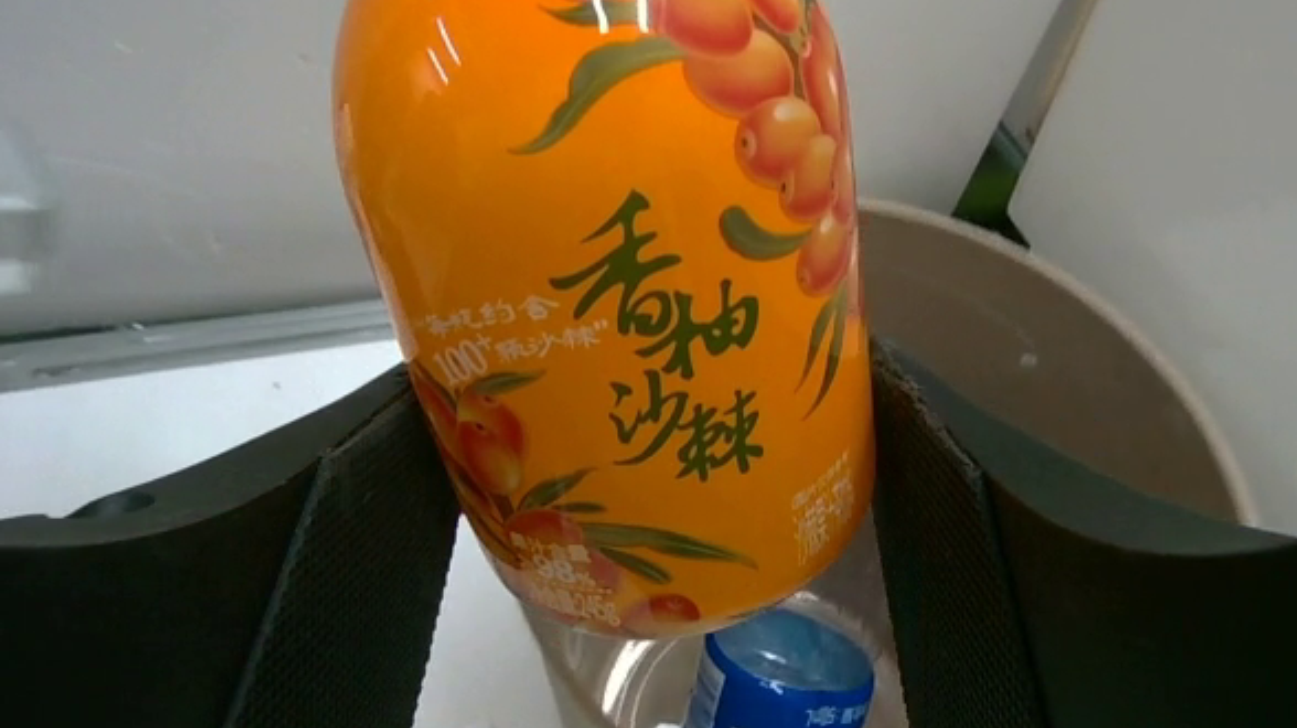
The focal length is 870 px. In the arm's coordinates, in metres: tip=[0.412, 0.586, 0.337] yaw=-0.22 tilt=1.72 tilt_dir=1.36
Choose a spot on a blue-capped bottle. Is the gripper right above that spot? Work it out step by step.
Blue-capped bottle: at (773, 698)
Going straight down, the gripper lands at: (669, 354)
Error right in the image: about 0.047 m
Error up in the image: about 0.017 m, ignoring height (the point only appears below the landing spot because of the viewpoint)
Image right, in the arm's axes = (cos(yaw), sin(yaw)) = (cos(-0.22), sin(-0.22)) = (0.976, -0.218)
Image up, in the arm's axes = (-sin(yaw), cos(yaw)) = (0.218, 0.976)
Move = error right * image right + error up * image up = 0.047 * (0.976, -0.218) + 0.017 * (0.218, 0.976) = (0.050, 0.006) m
New position = tip + move = (0.412, 0.586) + (0.050, 0.006) = (0.462, 0.592) m
Length of the move = sqrt(0.050^2 + 0.006^2) = 0.050 m
Lined up (within 0.02 m)? 0.050 >= 0.02, so no
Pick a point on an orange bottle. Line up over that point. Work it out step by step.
Orange bottle: at (618, 268)
Going straight down, the gripper lands at: (669, 354)
Error right in the image: about -0.007 m
Error up in the image: about -0.035 m, ignoring height (the point only appears above the landing spot because of the viewpoint)
Image right, in the arm's axes = (cos(yaw), sin(yaw)) = (cos(-0.22), sin(-0.22)) = (0.976, -0.218)
Image up, in the arm's axes = (-sin(yaw), cos(yaw)) = (0.218, 0.976)
Move = error right * image right + error up * image up = -0.007 * (0.976, -0.218) + (-0.035) * (0.218, 0.976) = (-0.014, -0.033) m
New position = tip + move = (0.412, 0.586) + (-0.014, -0.033) = (0.398, 0.553) m
Length of the move = sqrt((-0.014)^2 + (-0.033)^2) = 0.036 m
Lined up before moving (within 0.02 m)? 0.036 >= 0.02, so no
